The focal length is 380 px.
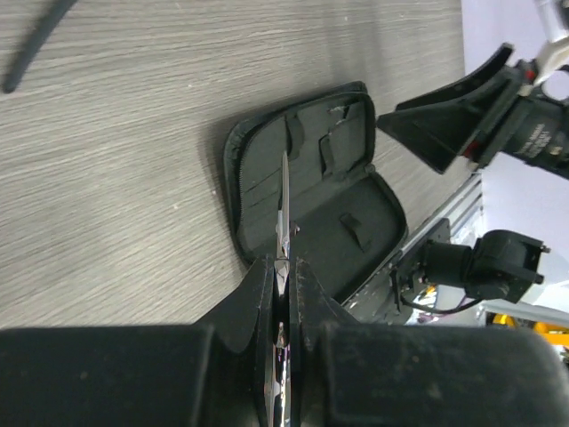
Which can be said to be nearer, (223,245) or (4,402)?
(4,402)

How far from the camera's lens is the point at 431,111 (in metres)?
0.340

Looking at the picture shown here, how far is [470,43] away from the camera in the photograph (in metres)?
0.682

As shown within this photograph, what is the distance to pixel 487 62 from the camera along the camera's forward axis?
0.366 m

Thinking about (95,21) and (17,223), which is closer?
(17,223)

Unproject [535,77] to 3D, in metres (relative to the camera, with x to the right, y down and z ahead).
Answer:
(0.203, -0.109, 0.306)

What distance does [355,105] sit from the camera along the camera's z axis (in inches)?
15.85

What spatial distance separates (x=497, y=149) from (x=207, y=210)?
0.253 m

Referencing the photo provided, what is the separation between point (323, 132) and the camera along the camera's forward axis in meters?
0.378

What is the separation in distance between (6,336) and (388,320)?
1.738 ft

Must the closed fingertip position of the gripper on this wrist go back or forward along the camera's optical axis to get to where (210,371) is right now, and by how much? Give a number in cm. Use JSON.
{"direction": "back", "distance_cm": 10.7}

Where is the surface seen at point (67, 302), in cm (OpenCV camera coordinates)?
(-12.5, 5.1, 22.0)

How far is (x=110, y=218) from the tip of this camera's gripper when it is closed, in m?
0.135

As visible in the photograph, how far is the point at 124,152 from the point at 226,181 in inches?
3.06

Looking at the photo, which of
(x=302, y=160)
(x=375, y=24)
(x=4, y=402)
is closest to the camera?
(x=4, y=402)

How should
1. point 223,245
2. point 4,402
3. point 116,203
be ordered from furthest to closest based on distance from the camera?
point 223,245
point 116,203
point 4,402

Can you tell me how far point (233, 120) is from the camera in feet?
0.989

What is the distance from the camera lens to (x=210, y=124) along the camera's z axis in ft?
0.936

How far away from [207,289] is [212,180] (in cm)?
8.3

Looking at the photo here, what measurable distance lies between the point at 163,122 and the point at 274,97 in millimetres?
112

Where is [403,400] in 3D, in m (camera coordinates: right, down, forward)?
(0.009, 0.015, 0.030)

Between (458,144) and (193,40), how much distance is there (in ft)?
0.782

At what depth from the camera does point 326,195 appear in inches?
15.11

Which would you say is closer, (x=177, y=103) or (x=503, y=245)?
(x=177, y=103)

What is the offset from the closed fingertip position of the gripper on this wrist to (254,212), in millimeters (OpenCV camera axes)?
(-22, -20, 167)

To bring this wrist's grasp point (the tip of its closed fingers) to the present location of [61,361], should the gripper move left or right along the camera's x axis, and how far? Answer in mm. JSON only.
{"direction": "left", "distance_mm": 16}

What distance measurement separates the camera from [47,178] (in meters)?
0.208
